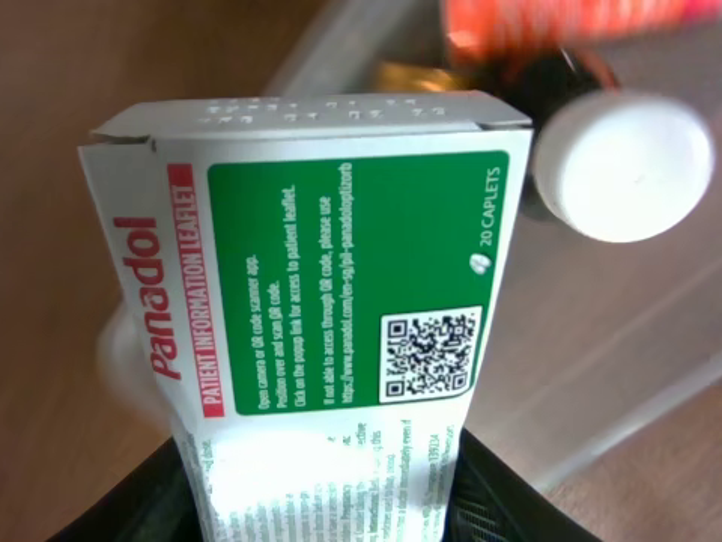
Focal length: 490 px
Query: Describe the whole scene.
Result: A white and green Panadol box is held up close to the camera, with black gripper fingers at the bottom edge. Behind it, a blurry grey tray or bin holds an item with a round white cap and an orange-red item. The surface around the tray is brown.
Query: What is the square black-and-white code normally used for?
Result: Scanning to open a link
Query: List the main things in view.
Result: Panadol box, white-capped item, orange-red item, grey tray, black gripper
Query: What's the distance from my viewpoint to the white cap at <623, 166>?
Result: 98 mm
